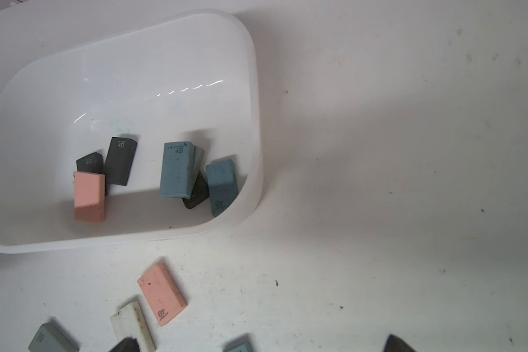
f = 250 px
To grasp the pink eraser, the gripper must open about 3 cm.
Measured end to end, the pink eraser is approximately 5 cm.
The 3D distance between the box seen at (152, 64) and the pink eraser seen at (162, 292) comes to 19 cm.
